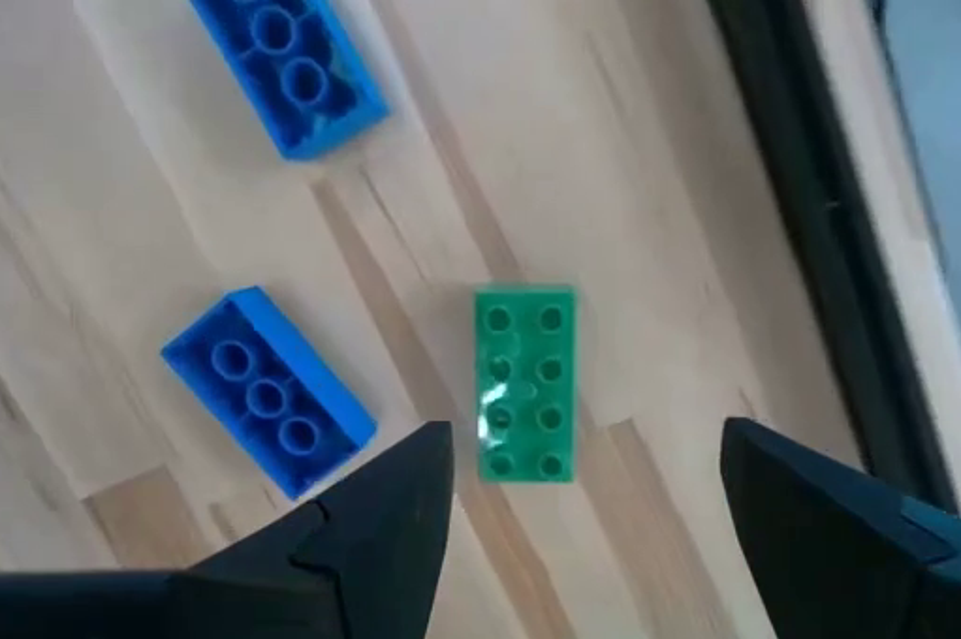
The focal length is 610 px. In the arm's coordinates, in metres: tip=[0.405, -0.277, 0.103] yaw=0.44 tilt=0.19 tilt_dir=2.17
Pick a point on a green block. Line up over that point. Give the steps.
Green block: pixel (527, 373)
Spot straight below the gripper: (578, 354)
Gap right in the image ≈ -0.015 m
Gap up in the image ≈ -0.006 m
Image right, in the arm's axes = (cos(yaw), sin(yaw)) = (cos(0.44), sin(0.44)) = (0.905, 0.426)
Image up, in the arm's axes = (-sin(yaw), cos(yaw)) = (-0.426, 0.905)
Move = gap right × image right + gap up × image up = -0.015 × (0.905, 0.426) + (-0.006) × (-0.426, 0.905) = (-0.011, -0.012) m
Target = tip + move = (0.405, -0.277) + (-0.011, -0.012) = (0.394, -0.289) m
Distance to move = √((-0.011)² + (-0.012)²) = 0.016 m
Lined up already (within 0.02 m)? 0.016 < 0.02, so yes
